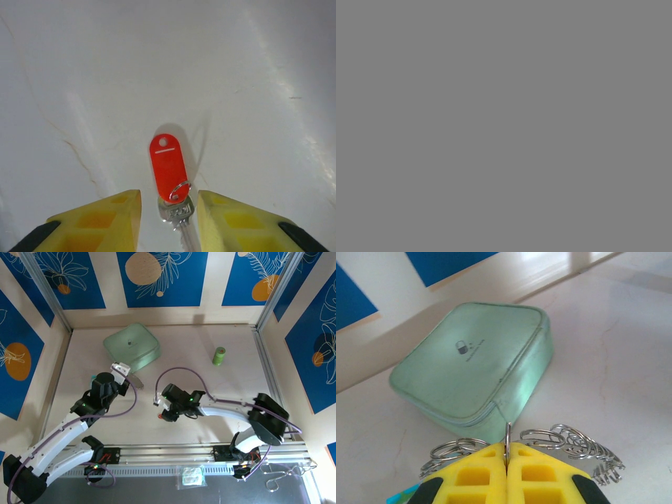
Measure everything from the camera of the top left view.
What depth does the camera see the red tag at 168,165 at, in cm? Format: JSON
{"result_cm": 14.6}
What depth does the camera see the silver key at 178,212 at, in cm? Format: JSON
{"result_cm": 14.5}
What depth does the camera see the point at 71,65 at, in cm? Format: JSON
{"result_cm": 15.7}
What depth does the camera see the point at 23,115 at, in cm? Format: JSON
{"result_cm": 15.8}
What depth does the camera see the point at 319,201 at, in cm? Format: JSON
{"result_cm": 14.2}
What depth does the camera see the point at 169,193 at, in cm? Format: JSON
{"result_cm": 14.3}
